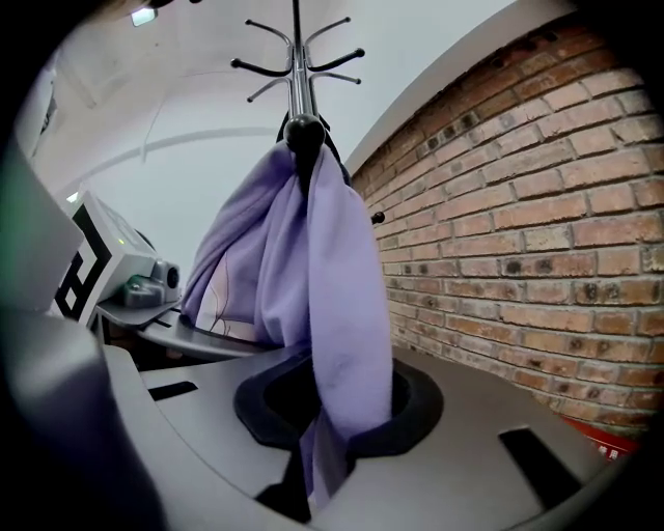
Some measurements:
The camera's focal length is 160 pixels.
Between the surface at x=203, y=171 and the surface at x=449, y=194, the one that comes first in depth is the surface at x=449, y=194.
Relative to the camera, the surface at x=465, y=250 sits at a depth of 14.5 inches.
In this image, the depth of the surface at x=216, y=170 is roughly 34.3 inches.
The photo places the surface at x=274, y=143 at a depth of 40.2 inches.
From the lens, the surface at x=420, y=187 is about 18.6 inches away.
